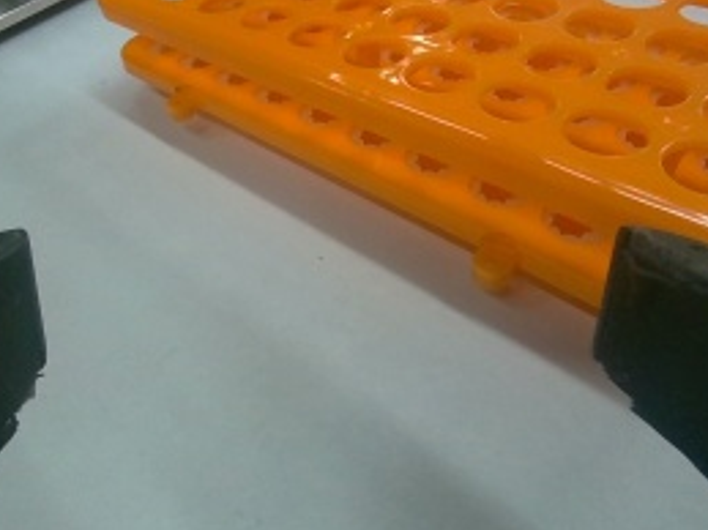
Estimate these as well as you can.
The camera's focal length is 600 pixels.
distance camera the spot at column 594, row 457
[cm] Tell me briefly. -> Somewhere near 14.7 centimetres.
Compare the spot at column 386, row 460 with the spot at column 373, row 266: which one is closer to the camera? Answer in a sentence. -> It looks like the spot at column 386, row 460 is nearer.
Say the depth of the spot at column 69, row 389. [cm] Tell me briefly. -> Somewhere near 16.0 centimetres.
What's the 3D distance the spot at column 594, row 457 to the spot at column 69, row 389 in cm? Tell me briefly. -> Around 13.7 centimetres.
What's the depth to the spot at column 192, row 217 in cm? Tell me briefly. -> Approximately 20.4 centimetres.
